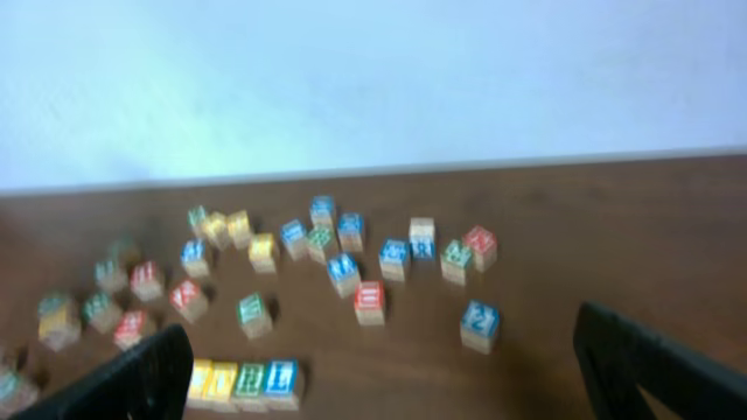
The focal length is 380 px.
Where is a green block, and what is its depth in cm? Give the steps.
Location: (248, 389)
Edge pixels: (245, 396), (254, 364)
Size in the image = sqrt((254 - 245)^2 + (396 - 364)^2) = 33 px
True size ≈ 3.1 cm
Distance from the camera = focal length * true size / size in the image = 380 * 3.1 / 33 = 35.7 cm
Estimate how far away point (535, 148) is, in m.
0.568
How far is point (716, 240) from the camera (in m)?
0.428
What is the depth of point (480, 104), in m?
0.536
